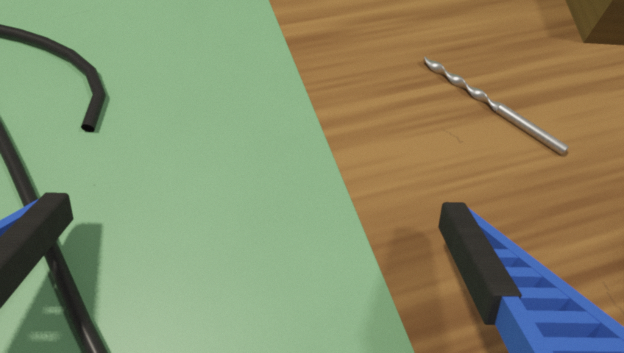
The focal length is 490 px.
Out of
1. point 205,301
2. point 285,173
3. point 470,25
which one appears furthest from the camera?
point 470,25

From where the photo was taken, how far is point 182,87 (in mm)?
175

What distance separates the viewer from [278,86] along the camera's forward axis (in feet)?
0.585

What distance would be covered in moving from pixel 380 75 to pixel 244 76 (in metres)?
0.051

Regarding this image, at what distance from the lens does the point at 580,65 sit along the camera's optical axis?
0.194 meters

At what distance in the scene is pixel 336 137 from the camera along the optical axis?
0.167m

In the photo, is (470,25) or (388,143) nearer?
(388,143)

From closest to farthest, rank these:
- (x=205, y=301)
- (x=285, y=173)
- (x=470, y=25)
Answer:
1. (x=205, y=301)
2. (x=285, y=173)
3. (x=470, y=25)

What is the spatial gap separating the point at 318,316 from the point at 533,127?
10.0 cm

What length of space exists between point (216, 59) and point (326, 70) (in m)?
0.041

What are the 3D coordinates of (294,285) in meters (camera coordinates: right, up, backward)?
(-0.005, -0.031, -0.138)

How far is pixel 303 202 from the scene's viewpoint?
15.3 cm

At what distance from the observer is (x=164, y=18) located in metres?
0.194

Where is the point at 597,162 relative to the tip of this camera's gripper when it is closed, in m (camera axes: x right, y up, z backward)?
(0.112, 0.014, -0.033)

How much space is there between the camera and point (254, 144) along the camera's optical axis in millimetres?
163

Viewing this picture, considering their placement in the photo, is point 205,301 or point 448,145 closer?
point 205,301

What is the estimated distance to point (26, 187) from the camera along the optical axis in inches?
5.70

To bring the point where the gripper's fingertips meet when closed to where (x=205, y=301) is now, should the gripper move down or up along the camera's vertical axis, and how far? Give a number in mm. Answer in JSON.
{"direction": "down", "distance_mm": 25}

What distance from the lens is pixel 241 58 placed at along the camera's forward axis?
0.185 metres

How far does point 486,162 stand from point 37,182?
0.144m

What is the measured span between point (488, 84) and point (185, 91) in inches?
4.39

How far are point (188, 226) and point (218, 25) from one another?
0.088 m

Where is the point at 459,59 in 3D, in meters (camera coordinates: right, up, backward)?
(0.057, 0.046, -0.191)

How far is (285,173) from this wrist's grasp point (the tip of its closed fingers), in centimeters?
2.6

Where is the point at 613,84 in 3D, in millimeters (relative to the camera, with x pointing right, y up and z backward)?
(116, 36, -189)
